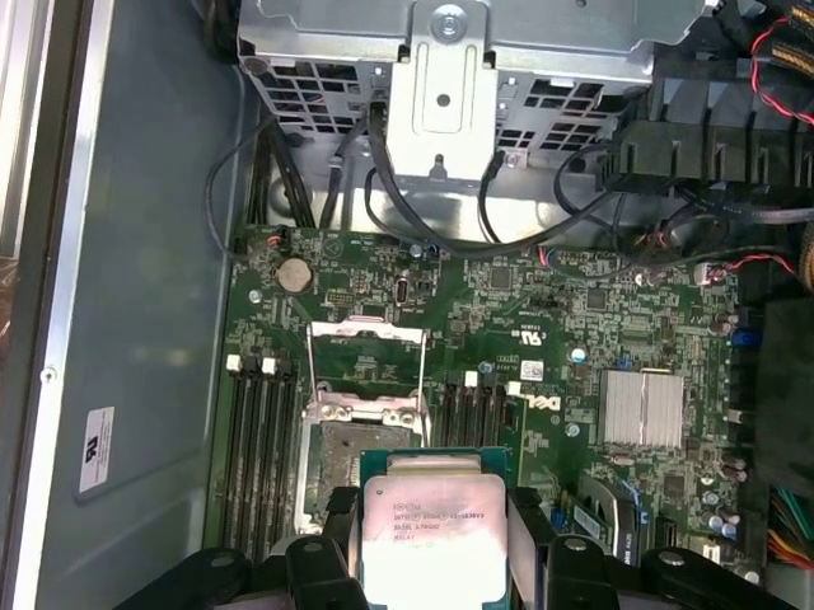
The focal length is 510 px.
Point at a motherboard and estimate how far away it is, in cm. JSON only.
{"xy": [369, 342], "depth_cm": 30.2}
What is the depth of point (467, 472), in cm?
15.3
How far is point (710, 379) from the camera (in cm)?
29.6
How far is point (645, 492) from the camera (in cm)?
29.2
